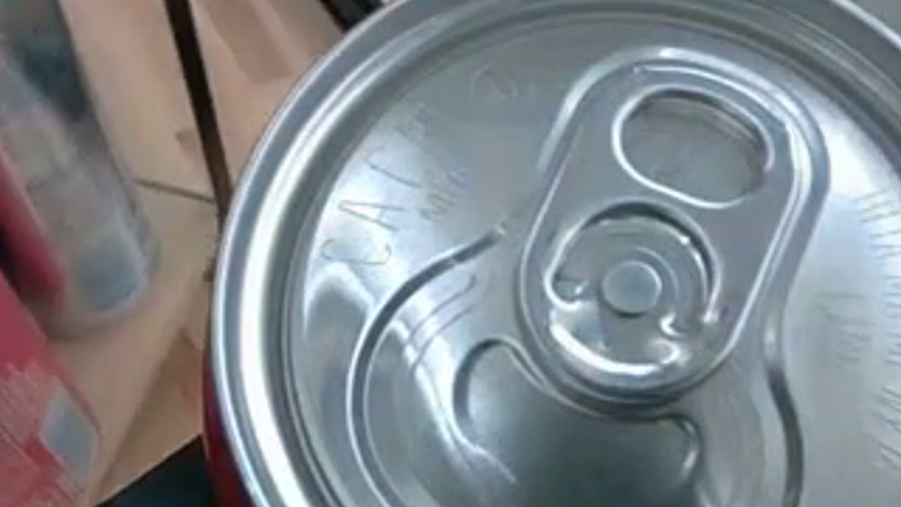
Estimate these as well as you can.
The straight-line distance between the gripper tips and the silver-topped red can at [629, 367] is 4.8 centimetres.
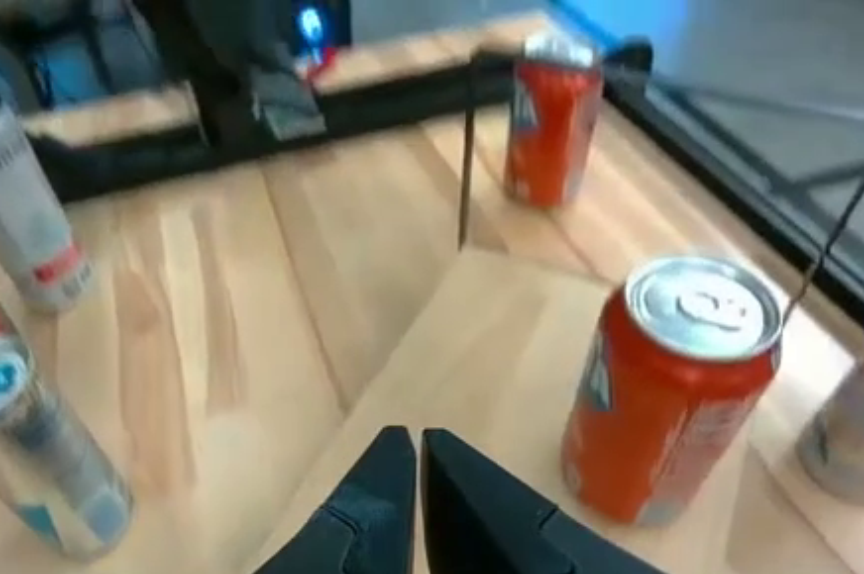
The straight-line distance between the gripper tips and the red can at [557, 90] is 43.0 centimetres.
